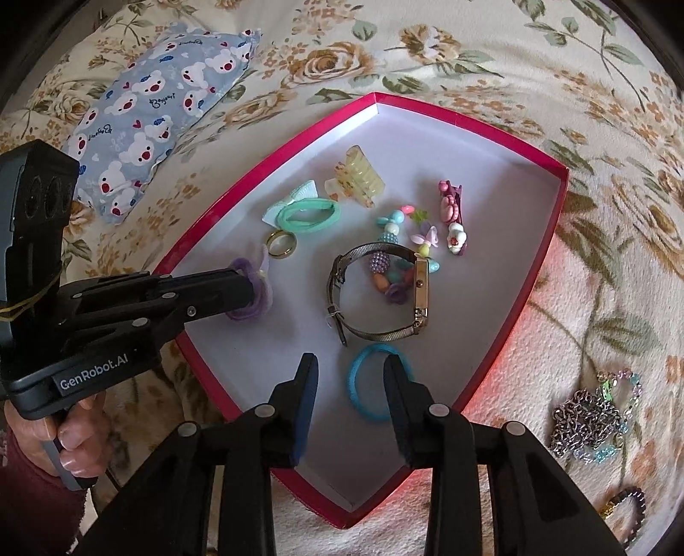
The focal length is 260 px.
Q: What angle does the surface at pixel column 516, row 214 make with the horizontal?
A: About 0 degrees
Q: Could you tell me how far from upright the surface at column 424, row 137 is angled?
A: About 87 degrees
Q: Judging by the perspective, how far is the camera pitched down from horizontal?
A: About 58 degrees
